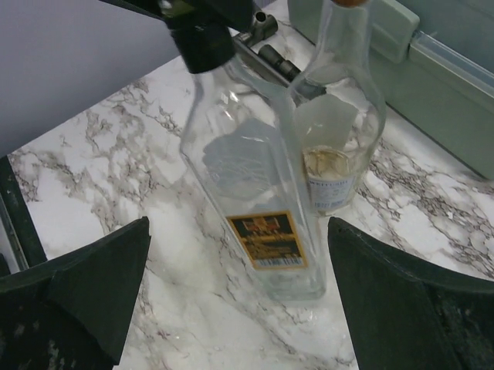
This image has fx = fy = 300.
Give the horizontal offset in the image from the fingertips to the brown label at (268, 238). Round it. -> 2 cm to the right.
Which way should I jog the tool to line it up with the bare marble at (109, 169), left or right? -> Left.
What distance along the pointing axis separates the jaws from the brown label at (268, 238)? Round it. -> About 3 cm.
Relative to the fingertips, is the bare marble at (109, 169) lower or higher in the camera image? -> Higher.
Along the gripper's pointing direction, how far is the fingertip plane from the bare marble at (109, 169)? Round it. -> About 21 cm.
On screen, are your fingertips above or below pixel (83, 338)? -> Above.
